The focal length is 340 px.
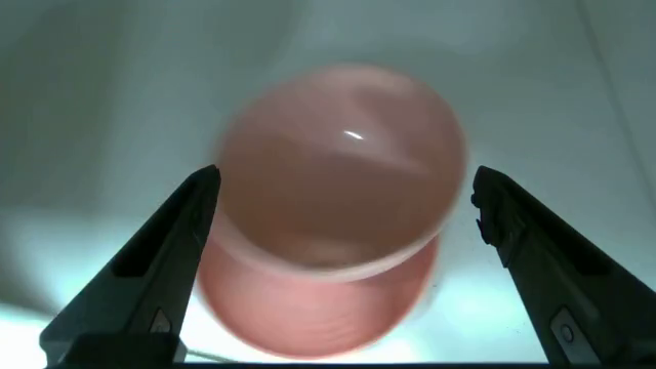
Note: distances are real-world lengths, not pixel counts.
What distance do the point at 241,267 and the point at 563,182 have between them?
0.700 feet

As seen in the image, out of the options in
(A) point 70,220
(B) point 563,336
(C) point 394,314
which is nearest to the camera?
(B) point 563,336

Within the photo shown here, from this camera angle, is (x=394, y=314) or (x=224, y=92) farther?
(x=224, y=92)

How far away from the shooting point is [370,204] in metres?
0.221

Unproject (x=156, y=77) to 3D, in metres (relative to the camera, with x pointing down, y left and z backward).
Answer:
(-0.116, 0.182, -0.351)

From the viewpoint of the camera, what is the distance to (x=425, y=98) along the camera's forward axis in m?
0.196

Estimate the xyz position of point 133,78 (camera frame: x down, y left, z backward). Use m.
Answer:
(-0.116, 0.208, -0.354)

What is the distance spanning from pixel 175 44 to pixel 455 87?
305 mm

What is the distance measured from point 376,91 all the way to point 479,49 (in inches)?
5.72

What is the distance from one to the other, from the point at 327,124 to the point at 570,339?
17.9cm

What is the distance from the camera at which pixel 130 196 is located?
0.900ft

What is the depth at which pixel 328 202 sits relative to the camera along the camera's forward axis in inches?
8.89

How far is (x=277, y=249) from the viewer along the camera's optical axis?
0.697 feet

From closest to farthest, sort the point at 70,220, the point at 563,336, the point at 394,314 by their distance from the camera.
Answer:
1. the point at 563,336
2. the point at 394,314
3. the point at 70,220

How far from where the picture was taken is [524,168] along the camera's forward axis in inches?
8.93

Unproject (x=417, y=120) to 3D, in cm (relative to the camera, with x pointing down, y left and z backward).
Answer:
(-4.0, -5.4, -20.3)

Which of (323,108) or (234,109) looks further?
(234,109)

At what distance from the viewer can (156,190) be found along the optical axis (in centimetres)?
27.2

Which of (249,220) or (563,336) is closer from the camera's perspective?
(563,336)

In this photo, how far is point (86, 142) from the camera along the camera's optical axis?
31.4 centimetres

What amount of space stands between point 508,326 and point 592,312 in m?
0.131

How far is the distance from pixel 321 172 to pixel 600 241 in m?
0.171

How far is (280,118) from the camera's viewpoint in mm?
221
